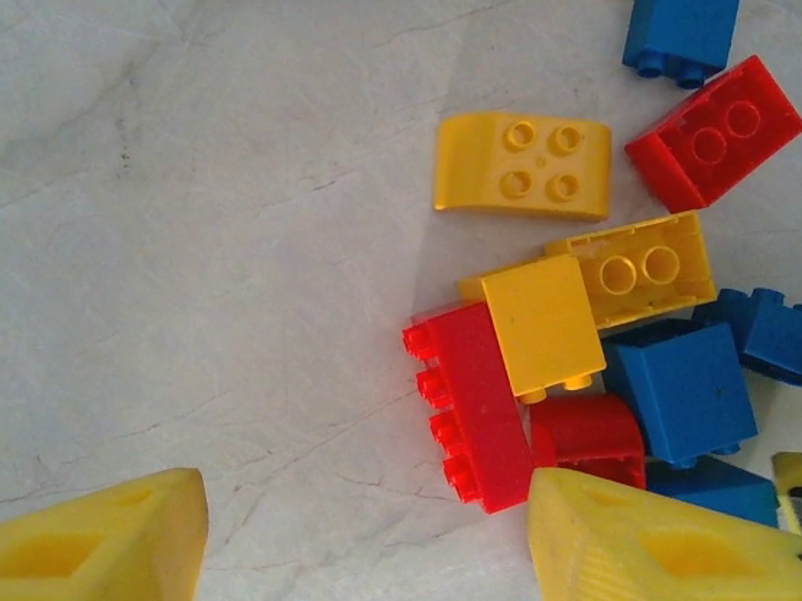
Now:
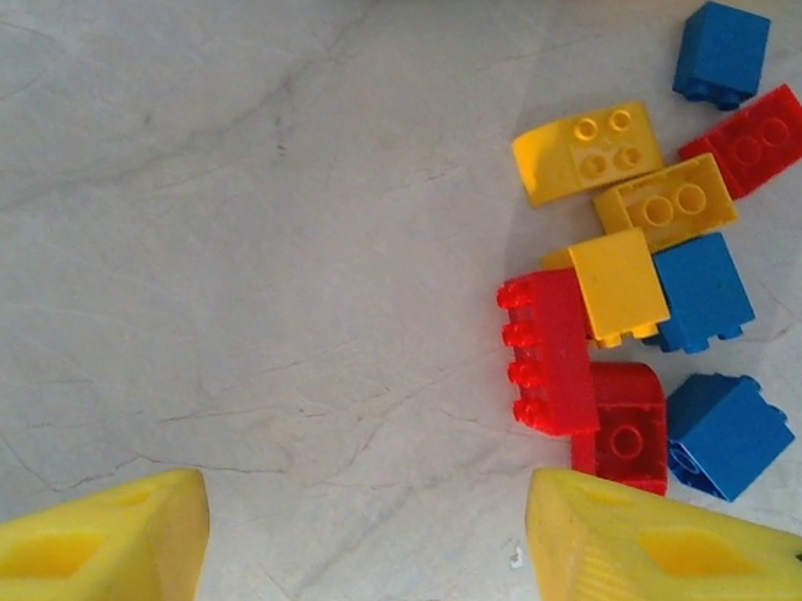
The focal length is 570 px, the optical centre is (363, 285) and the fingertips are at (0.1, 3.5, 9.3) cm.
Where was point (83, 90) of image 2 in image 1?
out of view
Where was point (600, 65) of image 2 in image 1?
[531, 34]
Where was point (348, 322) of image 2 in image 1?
[219, 373]
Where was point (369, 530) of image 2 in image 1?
out of view
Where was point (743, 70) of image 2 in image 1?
[709, 36]
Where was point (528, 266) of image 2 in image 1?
[440, 294]
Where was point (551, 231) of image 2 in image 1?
[469, 251]
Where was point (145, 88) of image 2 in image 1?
out of view
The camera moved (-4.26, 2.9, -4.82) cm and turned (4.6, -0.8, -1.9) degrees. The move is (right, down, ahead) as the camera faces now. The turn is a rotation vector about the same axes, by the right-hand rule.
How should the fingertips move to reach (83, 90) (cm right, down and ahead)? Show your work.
Same point in image 1: out of view, so can't triangulate
Depth: about 24.4 cm
Right of the camera = (x - centre x) * depth / focal length = (83 - 363) * 24.4 / 570 = -12.0 cm
Down from the camera = (y - centre y) * depth / focal length = (90 - 285) * 24.4 / 570 = -8.3 cm
From the fingertips = (right, down, depth) - fingertips = (-12.0, -8.3, 24.4) - (0.1, 3.5, 9.3) = (-12.1, -11.8, 15.1) cm
Between the fingers? no
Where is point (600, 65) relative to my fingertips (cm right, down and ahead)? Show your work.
Same point in image 1: (531, 34)
Lens distortion: small
Corrected for the turn = (531, 34) rotated by (-4.6, 0.8, 1.9) degrees = (542, 92)
Disparity in x = 542 - 600 = -58 px
Pixels from centre = 542 - 363 = 179 px
Depth = (focal length * move right - pixels from centre * move ahead) / disparity = (570 * (-4.26) - 179 * (-4.82)) / (-58) = (-2428.2 - (-862.78)) / (-58) = -1565.42 / (-58) = 27.0 cm
Right of the camera: about 11.4 cm
Down from the camera: about -10.6 cm
From the fingertips = (right, down, depth) - fingertips = (11.4, -10.6, 27.0) - (0.1, 3.5, 9.3) = (11.3, -14.1, 17.7) cm
Between the fingers? no
